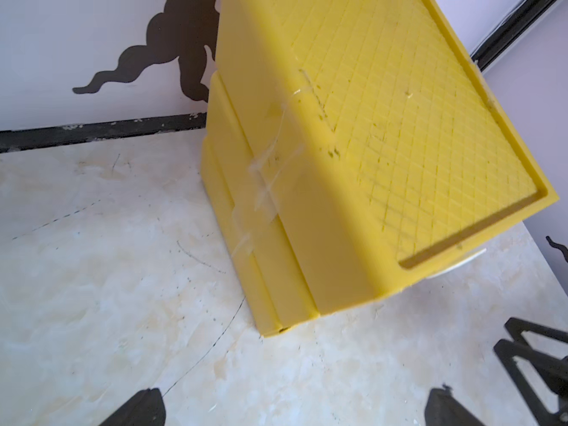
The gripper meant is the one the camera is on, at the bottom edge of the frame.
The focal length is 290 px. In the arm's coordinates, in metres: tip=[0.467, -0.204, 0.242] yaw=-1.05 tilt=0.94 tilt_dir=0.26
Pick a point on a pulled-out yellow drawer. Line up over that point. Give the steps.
Pulled-out yellow drawer: at (368, 162)
Going straight down, the gripper lands at: (213, 390)
Offset right in the image ~ 0.047 m
Offset up in the image ~ 0.108 m
Image right, in the arm's axes = (cos(yaw), sin(yaw)) = (cos(-1.05), sin(-1.05)) = (0.498, -0.867)
Image up, in the arm's axes = (-sin(yaw), cos(yaw)) = (0.867, 0.498)
Move = offset right * image right + offset up * image up = 0.047 * (0.498, -0.867) + 0.108 * (0.867, 0.498) = (0.117, 0.013) m
New position = tip + move = (0.467, -0.204) + (0.117, 0.013) = (0.584, -0.191) m
Distance to move = sqrt(0.117**2 + 0.013**2) = 0.118 m
Lined up before the move (within 0.02 m)? 0.118 >= 0.02, so no
